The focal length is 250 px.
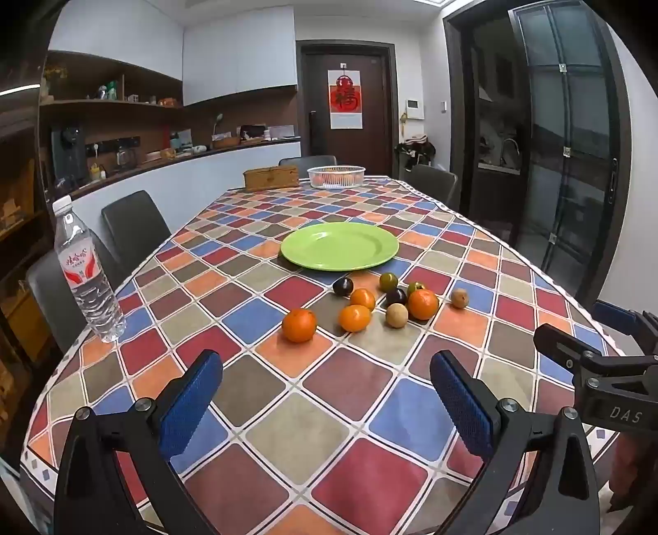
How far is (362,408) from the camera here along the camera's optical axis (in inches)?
8.06

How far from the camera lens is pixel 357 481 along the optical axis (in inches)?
5.73

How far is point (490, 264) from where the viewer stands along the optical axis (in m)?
0.418

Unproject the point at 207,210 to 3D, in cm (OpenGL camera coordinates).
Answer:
(-46.0, 26.8, -87.5)

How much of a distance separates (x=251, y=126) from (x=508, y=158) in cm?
288.3

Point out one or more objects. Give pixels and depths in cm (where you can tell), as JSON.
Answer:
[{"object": "wooden box", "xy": [272, 177], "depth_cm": 107.6}, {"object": "white basket", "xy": [336, 175], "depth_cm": 99.1}, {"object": "water bottle", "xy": [84, 271]}, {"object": "fruits", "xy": [361, 302], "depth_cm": 30.7}, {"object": "empty green plate", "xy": [339, 245], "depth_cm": 49.3}, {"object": "checked tablecloth", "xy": [337, 419], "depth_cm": 19.7}]

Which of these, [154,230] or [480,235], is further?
[154,230]

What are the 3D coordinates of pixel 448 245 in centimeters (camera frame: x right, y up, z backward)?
(26.1, 7.2, -49.3)

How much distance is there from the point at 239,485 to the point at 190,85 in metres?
2.522

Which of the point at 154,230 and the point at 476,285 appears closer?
the point at 476,285

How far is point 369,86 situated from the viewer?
2.039 metres

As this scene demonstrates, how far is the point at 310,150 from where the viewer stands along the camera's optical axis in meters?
2.361

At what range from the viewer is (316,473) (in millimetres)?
153

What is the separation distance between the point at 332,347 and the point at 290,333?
4.8 centimetres

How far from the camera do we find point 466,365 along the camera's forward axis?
0.232 metres

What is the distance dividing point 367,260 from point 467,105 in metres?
2.097

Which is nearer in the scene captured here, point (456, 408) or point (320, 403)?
point (456, 408)

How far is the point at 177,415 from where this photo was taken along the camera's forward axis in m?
0.067
